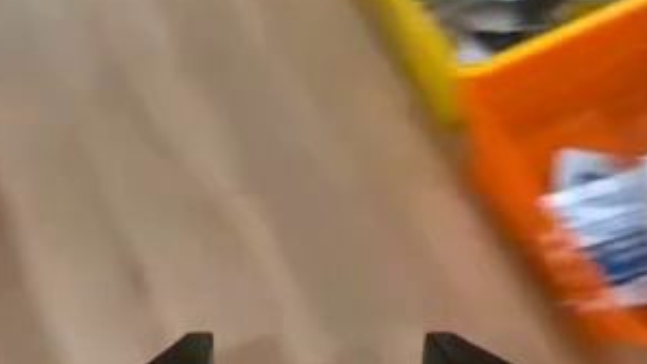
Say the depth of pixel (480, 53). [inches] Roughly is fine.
The z-distance from the camera to pixel (480, 53) is 12 inches.
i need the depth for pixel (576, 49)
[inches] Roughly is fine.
The distance between the lens and pixel (576, 49) is 11 inches.
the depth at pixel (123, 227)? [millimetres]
Pixel (123, 227) sits 296 millimetres from the camera.
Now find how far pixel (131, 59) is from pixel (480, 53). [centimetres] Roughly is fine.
Measured in 3D, the distance from pixel (480, 53) to pixel (131, 59) is 16 centimetres.
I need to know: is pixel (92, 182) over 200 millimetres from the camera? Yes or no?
yes
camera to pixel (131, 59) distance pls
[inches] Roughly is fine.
The depth of pixel (131, 59) is 13 inches.
